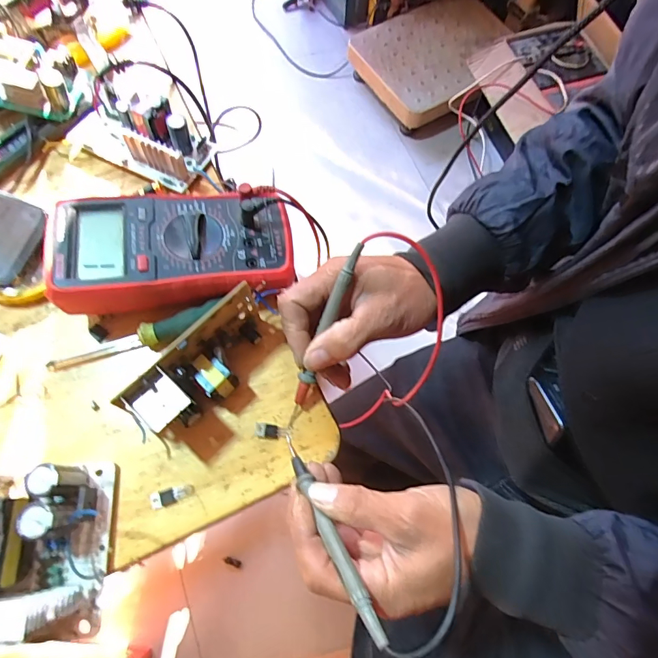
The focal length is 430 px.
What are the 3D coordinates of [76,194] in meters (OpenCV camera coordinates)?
(-0.238, -0.126, 0.401)

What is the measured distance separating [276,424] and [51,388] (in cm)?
17.8

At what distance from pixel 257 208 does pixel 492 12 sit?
1293 mm

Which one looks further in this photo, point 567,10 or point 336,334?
point 567,10

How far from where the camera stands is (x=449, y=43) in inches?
46.40

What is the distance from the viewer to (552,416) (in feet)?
1.144

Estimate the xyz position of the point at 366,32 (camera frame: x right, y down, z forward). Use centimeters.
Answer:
(10.0, -78.3, 114.0)

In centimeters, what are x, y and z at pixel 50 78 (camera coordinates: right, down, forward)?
(-24.5, -22.0, 37.5)

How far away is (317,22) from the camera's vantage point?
49.88 inches

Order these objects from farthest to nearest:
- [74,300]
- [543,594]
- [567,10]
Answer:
[567,10], [74,300], [543,594]

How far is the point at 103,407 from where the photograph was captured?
32.6cm

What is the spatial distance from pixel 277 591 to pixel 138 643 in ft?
0.802

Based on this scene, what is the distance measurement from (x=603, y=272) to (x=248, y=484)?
0.292 meters

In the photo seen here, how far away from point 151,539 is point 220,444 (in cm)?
7.8

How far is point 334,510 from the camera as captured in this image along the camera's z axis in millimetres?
266

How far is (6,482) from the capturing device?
0.961ft

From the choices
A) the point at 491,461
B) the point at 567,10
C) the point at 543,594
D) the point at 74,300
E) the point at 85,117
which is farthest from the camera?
the point at 567,10

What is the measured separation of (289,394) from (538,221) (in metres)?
0.231

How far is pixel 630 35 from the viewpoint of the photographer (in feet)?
0.955

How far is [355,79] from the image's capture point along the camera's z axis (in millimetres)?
1196

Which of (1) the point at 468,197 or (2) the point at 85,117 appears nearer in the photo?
(1) the point at 468,197

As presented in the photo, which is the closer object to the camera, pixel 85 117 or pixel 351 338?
pixel 351 338

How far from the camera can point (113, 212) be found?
0.333 meters
